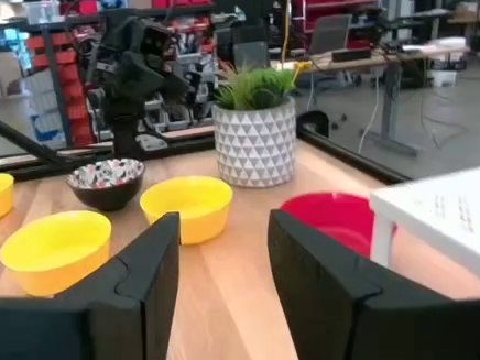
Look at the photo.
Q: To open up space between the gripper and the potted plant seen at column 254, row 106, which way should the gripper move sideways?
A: left
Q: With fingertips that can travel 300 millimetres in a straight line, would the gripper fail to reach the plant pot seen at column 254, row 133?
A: yep
